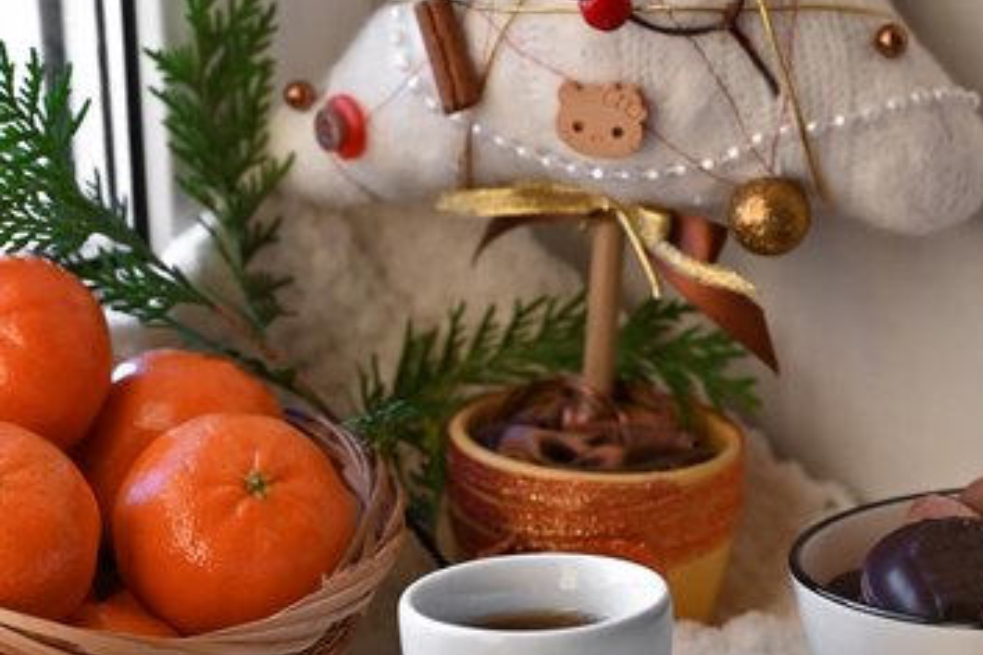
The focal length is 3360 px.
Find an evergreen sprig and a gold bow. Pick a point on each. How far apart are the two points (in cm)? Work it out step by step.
Evergreen sprig: pixel (226, 117), depth ≈ 98.8 cm
Gold bow: pixel (648, 245), depth ≈ 94.1 cm
Offset across the image ≈ 12.9 cm
Depth offset = 98.8 - 94.1 = 4.7 cm
Distance = √(offset across the image² + depth offset²) = √(12.9² + 4.7²) = 13.7 cm
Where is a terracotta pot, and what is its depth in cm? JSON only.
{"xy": [601, 509], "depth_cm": 93.1}
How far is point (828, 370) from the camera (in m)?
1.013
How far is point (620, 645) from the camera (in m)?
0.791
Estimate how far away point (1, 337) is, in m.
0.882
